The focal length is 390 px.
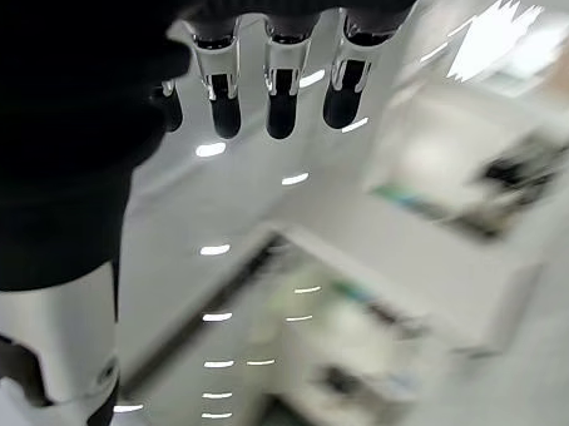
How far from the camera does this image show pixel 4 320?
0.065 metres

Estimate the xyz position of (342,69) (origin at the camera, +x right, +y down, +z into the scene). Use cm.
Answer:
(2.1, -5.3, 15.1)

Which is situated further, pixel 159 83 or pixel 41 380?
pixel 41 380

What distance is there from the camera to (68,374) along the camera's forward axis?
0.084 m

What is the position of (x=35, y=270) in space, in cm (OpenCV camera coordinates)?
(-3.9, 0.9, 5.9)

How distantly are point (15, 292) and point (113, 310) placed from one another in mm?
28

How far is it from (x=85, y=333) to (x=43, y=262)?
2.7cm

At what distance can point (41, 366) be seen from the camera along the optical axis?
0.082 meters

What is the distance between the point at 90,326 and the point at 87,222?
30mm

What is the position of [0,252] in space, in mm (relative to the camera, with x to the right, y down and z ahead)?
(-42, 6, 54)

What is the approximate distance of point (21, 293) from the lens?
0.200ft

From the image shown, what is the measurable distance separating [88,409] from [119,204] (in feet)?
0.209

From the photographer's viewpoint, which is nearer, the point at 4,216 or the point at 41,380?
the point at 4,216

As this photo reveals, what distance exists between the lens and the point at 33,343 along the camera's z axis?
7.0 centimetres

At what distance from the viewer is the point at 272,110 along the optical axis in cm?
18.9

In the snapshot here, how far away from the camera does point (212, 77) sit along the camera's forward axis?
0.165 metres

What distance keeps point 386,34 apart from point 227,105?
0.095 m

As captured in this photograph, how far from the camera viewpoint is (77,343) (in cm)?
7.9

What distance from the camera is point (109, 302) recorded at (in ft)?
0.259
